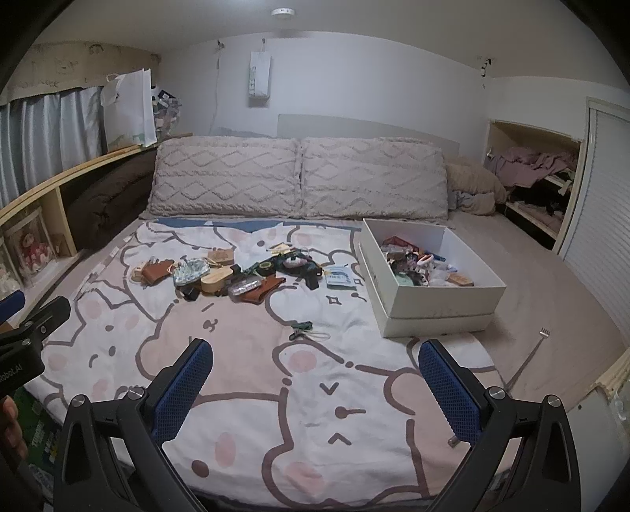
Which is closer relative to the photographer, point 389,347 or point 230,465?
point 230,465

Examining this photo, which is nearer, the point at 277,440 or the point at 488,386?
the point at 277,440

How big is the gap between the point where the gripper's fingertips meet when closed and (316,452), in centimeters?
21.5

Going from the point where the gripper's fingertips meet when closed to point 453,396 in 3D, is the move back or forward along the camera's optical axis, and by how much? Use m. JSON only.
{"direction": "back", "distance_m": 0.056}

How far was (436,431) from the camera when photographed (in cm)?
24.9

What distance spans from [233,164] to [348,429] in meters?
0.96

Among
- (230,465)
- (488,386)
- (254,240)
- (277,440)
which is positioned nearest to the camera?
(230,465)

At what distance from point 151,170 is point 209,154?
28.0 cm

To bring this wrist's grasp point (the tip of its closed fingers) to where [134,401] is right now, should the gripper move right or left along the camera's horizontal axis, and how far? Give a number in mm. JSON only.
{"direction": "left", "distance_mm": 62}

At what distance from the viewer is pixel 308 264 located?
1.811 feet

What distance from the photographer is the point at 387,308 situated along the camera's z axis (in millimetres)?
412

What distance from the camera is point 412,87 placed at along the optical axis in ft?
3.48

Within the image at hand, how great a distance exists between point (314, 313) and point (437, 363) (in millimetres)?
385

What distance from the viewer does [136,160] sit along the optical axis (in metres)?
0.73

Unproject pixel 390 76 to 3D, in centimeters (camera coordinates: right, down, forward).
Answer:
(42.8, -113.1, 103.4)

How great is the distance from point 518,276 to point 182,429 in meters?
0.98

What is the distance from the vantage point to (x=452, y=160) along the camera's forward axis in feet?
3.78

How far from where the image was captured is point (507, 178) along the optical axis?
1046mm

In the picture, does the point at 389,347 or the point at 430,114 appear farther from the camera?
the point at 430,114

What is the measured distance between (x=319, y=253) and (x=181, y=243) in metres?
0.42

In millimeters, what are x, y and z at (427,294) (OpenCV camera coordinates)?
(186, 40, 378)

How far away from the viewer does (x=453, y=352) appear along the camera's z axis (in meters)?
0.38

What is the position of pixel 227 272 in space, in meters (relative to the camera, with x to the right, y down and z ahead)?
(-0.209, 0.004, 0.539)

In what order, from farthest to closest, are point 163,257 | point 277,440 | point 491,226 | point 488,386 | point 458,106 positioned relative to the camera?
1. point 458,106
2. point 491,226
3. point 163,257
4. point 488,386
5. point 277,440

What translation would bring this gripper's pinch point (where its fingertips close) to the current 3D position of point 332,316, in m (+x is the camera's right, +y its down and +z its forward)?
(0.028, 0.052, 0.334)

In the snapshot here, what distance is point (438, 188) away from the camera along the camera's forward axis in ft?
3.12

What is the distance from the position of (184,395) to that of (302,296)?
0.43 meters
